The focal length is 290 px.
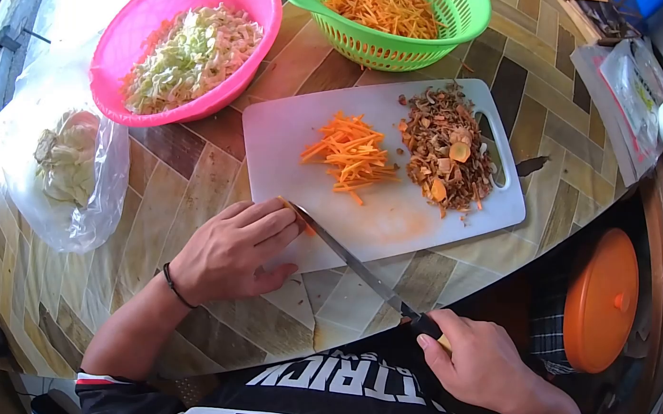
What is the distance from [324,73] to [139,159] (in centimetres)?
26.5

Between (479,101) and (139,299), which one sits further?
(479,101)

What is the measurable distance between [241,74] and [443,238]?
27.3 cm

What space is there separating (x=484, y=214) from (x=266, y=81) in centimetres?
31.5

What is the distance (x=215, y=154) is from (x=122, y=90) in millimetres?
155

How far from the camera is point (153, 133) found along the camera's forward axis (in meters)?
0.32

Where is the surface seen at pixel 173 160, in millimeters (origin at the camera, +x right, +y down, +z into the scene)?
(-193, -57, 318)

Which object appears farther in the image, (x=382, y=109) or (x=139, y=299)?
(x=382, y=109)

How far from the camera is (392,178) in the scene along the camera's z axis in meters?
0.32

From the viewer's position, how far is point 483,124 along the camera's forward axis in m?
0.35

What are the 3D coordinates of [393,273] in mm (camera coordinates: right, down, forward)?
(70, 74, 315)

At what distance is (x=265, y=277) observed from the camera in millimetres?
282

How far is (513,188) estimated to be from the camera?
1.070 feet

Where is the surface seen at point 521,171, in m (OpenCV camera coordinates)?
(0.263, -0.046, 0.339)

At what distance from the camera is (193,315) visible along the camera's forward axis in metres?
0.30

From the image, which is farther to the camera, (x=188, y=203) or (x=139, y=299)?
(x=188, y=203)

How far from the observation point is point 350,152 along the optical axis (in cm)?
29.4

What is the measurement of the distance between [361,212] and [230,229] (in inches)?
5.50

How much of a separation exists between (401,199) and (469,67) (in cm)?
23.1

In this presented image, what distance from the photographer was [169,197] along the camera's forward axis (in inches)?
12.26

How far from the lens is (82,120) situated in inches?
10.60
